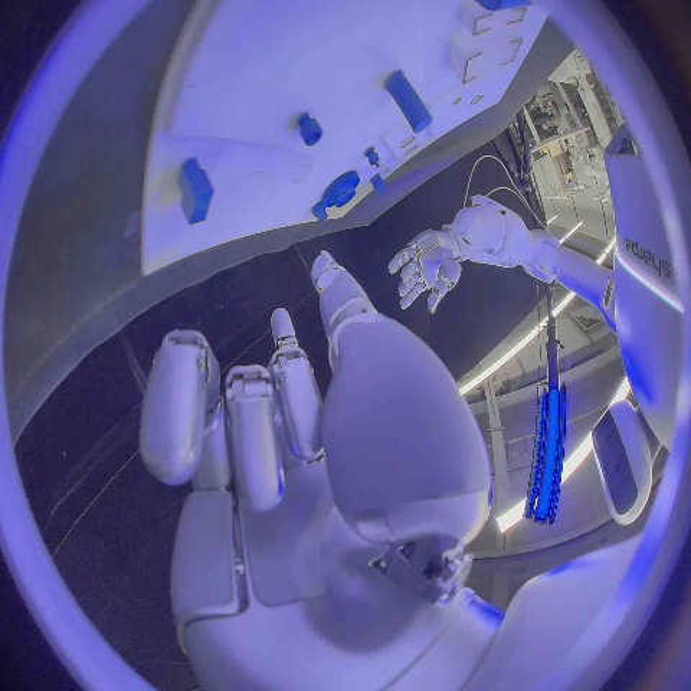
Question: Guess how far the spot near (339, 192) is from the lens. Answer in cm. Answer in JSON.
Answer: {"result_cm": 23.5}

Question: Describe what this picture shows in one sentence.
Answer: A fisheye, purple-tinted view from a robot's wrist shows its white jointed hand in front of a white board with blue parts on it, with another robot hand and light strips in the background.

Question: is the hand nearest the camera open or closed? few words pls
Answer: Open, fingers partly curled

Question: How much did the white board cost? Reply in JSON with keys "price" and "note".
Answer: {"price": null, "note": "can't tell the price from a photo"}

